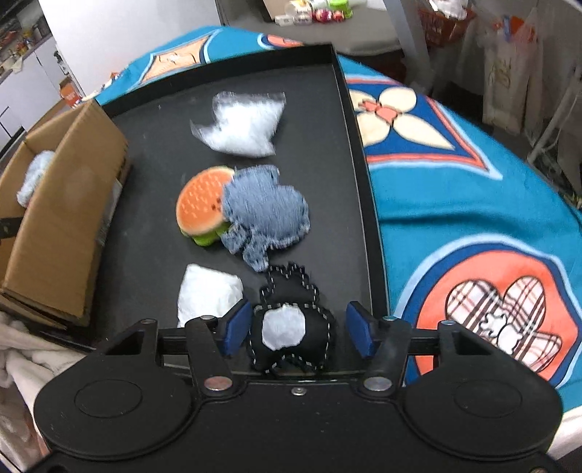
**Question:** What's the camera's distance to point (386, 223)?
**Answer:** 0.205 m

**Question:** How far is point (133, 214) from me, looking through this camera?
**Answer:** 0.235 m

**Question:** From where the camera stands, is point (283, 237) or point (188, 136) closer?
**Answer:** point (283, 237)

